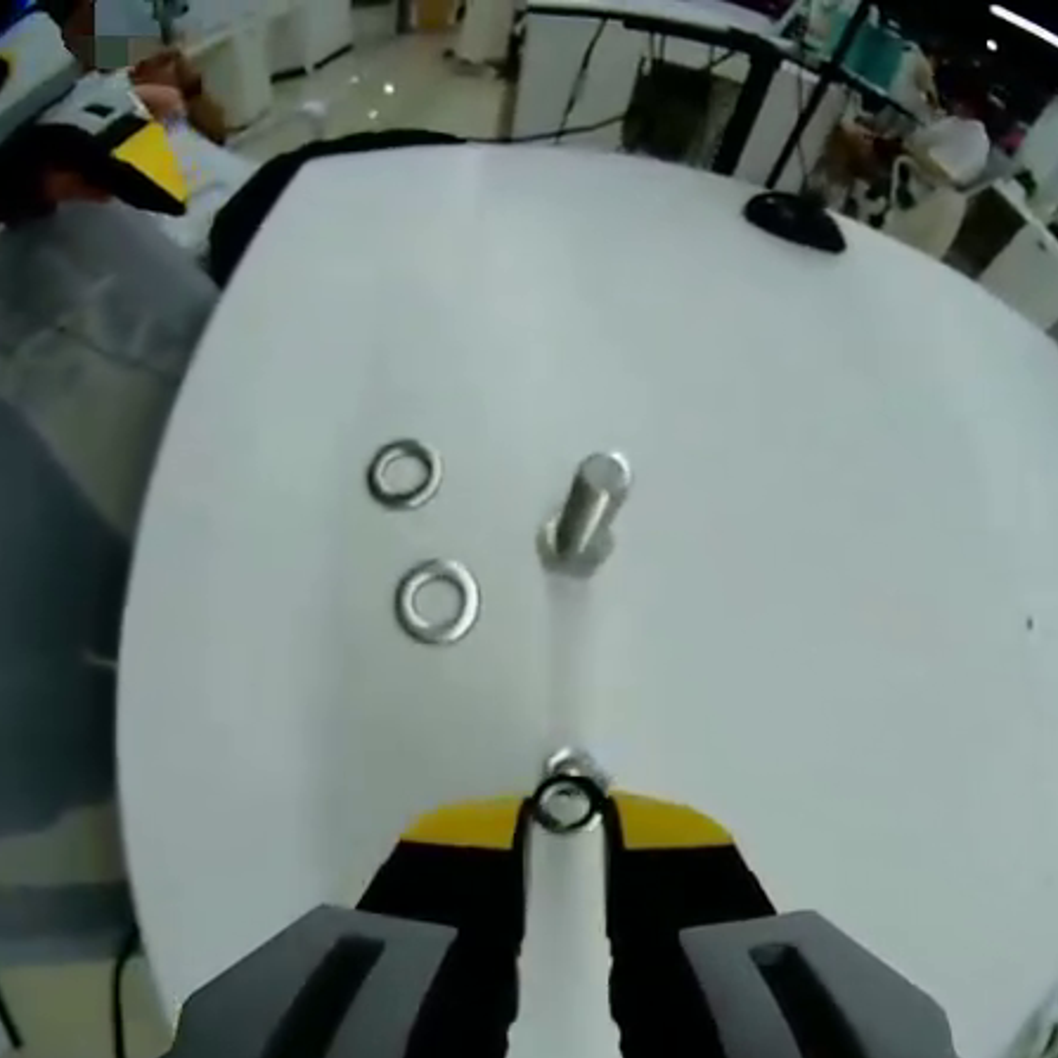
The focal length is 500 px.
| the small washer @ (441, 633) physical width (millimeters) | 36 |
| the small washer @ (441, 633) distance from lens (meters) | 0.204 |
